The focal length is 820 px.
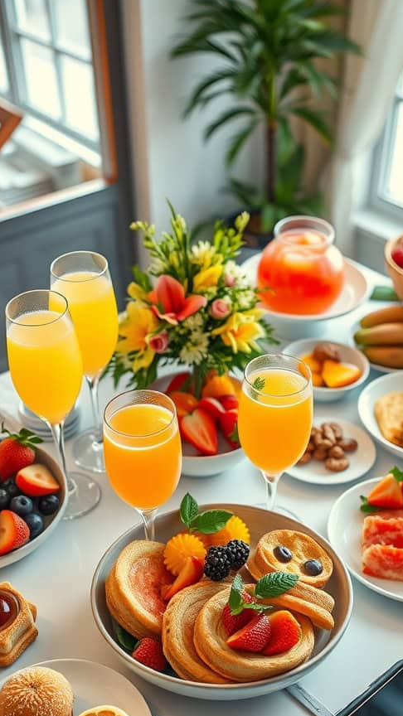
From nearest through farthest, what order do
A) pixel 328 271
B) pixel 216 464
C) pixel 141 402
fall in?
pixel 141 402 < pixel 216 464 < pixel 328 271

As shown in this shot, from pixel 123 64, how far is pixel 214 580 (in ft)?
6.88

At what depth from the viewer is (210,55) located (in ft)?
9.15

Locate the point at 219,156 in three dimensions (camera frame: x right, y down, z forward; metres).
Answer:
(0.07, -0.74, 3.00)

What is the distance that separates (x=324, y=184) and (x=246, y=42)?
69 centimetres

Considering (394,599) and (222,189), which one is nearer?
(394,599)

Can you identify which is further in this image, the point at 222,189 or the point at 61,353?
the point at 222,189

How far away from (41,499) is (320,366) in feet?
1.97

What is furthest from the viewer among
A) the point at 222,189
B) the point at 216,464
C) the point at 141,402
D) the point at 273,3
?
the point at 222,189

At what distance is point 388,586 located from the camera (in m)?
1.13

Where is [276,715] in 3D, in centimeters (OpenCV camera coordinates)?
(9, 43, 97)

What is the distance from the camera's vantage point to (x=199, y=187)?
300 centimetres

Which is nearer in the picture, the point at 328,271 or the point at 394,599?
the point at 394,599

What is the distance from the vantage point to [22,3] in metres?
2.73

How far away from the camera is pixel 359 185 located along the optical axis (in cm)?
307

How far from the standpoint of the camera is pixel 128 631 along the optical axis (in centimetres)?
100

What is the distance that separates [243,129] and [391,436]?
1.92m

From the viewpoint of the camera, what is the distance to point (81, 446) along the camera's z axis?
1423mm

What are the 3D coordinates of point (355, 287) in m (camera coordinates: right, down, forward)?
(0.32, -0.15, 1.69)

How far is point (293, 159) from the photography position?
2.96 metres

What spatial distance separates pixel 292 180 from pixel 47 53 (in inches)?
37.2

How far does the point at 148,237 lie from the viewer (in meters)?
1.34

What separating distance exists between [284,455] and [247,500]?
196mm
